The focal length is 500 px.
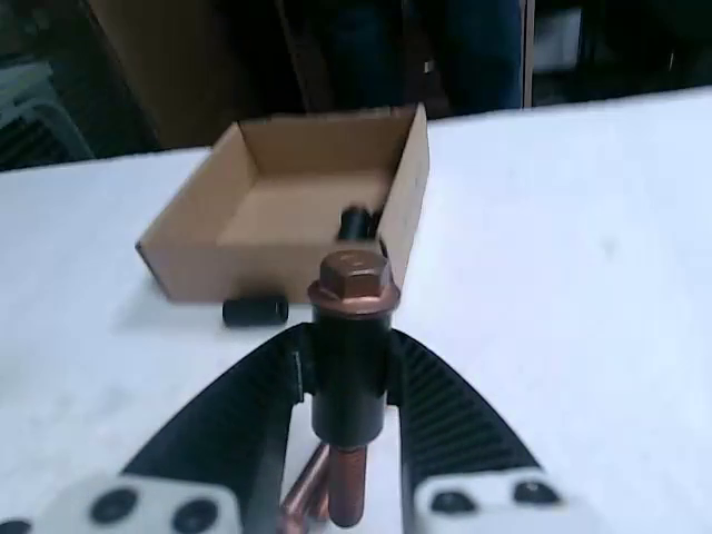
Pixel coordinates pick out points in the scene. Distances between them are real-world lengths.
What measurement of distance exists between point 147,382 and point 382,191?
0.22m

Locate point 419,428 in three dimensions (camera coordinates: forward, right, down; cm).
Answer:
(9.6, 1.1, 3.1)

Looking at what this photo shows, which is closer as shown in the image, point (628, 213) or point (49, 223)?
point (628, 213)

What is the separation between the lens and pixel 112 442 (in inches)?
9.84

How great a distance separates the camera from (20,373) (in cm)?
29.8

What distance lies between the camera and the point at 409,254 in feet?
1.04

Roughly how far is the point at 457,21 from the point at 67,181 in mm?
617

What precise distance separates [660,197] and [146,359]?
12.62 inches

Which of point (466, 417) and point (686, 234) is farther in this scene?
point (686, 234)

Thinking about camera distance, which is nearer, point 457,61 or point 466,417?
point 466,417

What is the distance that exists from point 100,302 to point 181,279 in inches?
2.95

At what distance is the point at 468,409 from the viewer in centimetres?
10.2

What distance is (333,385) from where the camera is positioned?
13.0cm

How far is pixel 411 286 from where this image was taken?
0.958 ft

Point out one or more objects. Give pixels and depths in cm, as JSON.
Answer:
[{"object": "sleeve", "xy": [347, 402], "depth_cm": 13.1}, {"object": "bolt", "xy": [354, 284], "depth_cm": 12.1}]

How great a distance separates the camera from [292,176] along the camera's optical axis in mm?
431

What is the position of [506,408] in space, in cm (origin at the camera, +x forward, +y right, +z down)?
(22.2, 6.3, 6.2)

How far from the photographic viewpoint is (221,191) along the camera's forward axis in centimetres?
37.8
